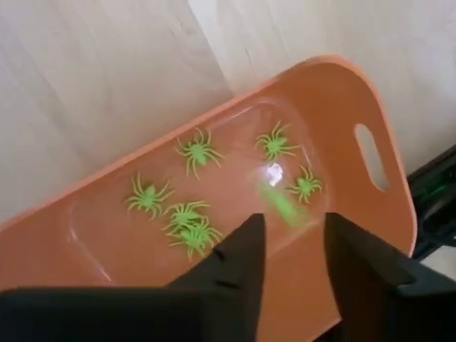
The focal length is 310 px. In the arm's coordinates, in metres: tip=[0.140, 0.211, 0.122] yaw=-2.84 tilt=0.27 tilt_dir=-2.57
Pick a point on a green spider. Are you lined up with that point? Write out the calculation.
Green spider: pixel (198, 151)
Where the gripper would land: (229, 148)
Error right in the picture ≈ -0.023 m
Error up in the picture ≈ 0.000 m
Picture right, in the arm's axes = (cos(yaw), sin(yaw)) = (cos(-2.84), sin(-2.84)) = (-0.955, -0.297)
Picture up, in the arm's axes = (-sin(yaw), cos(yaw)) = (0.297, -0.955)
Move = error right × picture right + error up × picture up = -0.023 × (-0.955, -0.297) + 0.000 × (0.297, -0.955) = (0.022, 0.007) m
Goal = tip + move = (0.140, 0.211) + (0.022, 0.007) = (0.162, 0.218) m
Distance to move = √(0.022² + 0.007²) = 0.023 m
Lined up (within 0.02 m)? 0.023 ≥ 0.02, so no
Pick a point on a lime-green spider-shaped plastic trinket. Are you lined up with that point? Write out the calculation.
Lime-green spider-shaped plastic trinket: pixel (199, 236)
Where the gripper would land: (229, 148)
Error right in the picture ≈ -0.026 m
Error up in the picture ≈ -0.069 m
Picture right, in the arm's axes = (cos(yaw), sin(yaw)) = (cos(-2.84), sin(-2.84)) = (-0.955, -0.297)
Picture up, in the arm's axes = (-sin(yaw), cos(yaw)) = (0.297, -0.955)
Move = error right × picture right + error up × picture up = -0.026 × (-0.955, -0.297) + (-0.069) × (0.297, -0.955) = (0.004, 0.074) m
Goal = tip + move = (0.140, 0.211) + (0.004, 0.074) = (0.144, 0.285) m
Distance to move = √(0.004² + 0.074²) = 0.074 m
Lined up (within 0.02 m)? 0.074 ≥ 0.02, so no
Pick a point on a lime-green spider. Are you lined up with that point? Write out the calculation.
Lime-green spider: pixel (308, 185)
Where the gripper would land: (229, 148)
Error right in the picture ≈ 0.067 m
Error up in the picture ≈ -0.035 m
Picture right, in the arm's axes = (cos(yaw), sin(yaw)) = (cos(-2.84), sin(-2.84)) = (-0.955, -0.297)
Picture up, in the arm's axes = (-sin(yaw), cos(yaw)) = (0.297, -0.955)
Move = error right × picture right + error up × picture up = 0.067 × (-0.955, -0.297) + (-0.035) × (0.297, -0.955) = (-0.074, 0.014) m
Goal = tip + move = (0.140, 0.211) + (-0.074, 0.014) = (0.066, 0.225) m
Distance to move = √((-0.074)² + 0.014²) = 0.075 m
Lined up (within 0.02 m)? 0.075 ≥ 0.02, so no
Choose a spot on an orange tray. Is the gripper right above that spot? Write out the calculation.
Orange tray: pixel (80, 242)
Where the gripper would land: (229, 148)
Error right in the picture ≈ -0.112 m
Error up in the picture ≈ -0.063 m
Picture right, in the arm's axes = (cos(yaw), sin(yaw)) = (cos(-2.84), sin(-2.84)) = (-0.955, -0.297)
Picture up, in the arm's axes = (-sin(yaw), cos(yaw)) = (0.297, -0.955)
Move = error right × picture right + error up × picture up = -0.112 × (-0.955, -0.297) + (-0.063) × (0.297, -0.955) = (0.088, 0.093) m
Goal = tip + move = (0.140, 0.211) + (0.088, 0.093) = (0.228, 0.304) m
Distance to move = √(0.088² + 0.093²) = 0.128 m
Lined up (within 0.02 m)? 0.128 ≥ 0.02, so no
